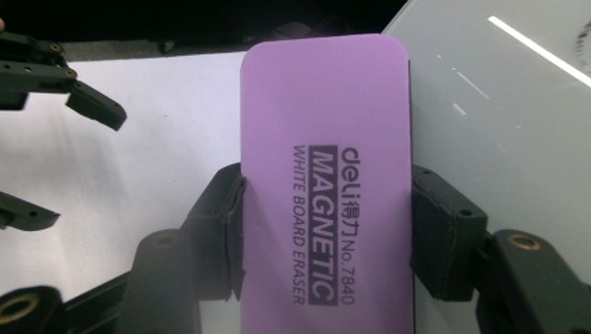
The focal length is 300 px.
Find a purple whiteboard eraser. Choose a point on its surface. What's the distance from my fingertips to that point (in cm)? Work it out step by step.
Where the fingertips would meet: pixel (319, 184), depth ≈ 11.2 cm
Purple whiteboard eraser: pixel (326, 285), depth ≈ 8.7 cm
Ahead = object depth − fingertip depth = 8.7 − 11.2 = -2.5 cm
Right of the fingertips ≈ 0.0 cm
Down from the fingertips ≈ 2.8 cm
Straight-line distance = √(ahead² + right² + down²) = √((-2.5)² + 0.0² + 2.8²) = 3.8 cm
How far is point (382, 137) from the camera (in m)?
0.085
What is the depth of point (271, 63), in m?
0.090
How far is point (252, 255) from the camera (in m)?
0.090
